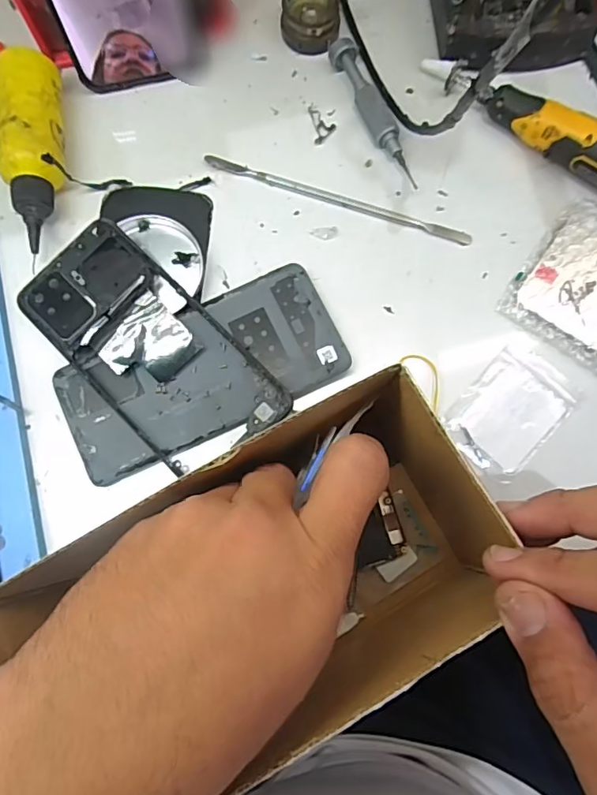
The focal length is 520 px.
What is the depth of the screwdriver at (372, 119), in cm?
32.9
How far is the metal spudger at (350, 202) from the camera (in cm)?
32.1
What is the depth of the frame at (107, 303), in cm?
28.8
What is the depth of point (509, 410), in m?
0.285
